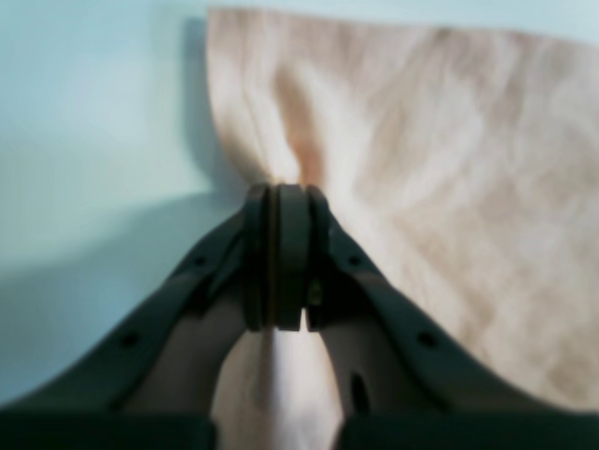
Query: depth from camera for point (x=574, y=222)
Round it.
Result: I'd say 15cm.
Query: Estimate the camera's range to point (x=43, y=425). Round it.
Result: Roughly 4cm.
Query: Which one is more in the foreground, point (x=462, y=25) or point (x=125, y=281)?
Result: It looks like point (x=125, y=281) is nearer.
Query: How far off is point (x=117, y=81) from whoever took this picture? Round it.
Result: About 14cm.
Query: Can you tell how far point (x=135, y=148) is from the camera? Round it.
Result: Point (x=135, y=148) sits about 13cm away.
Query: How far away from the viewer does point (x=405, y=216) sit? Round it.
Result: Around 14cm.
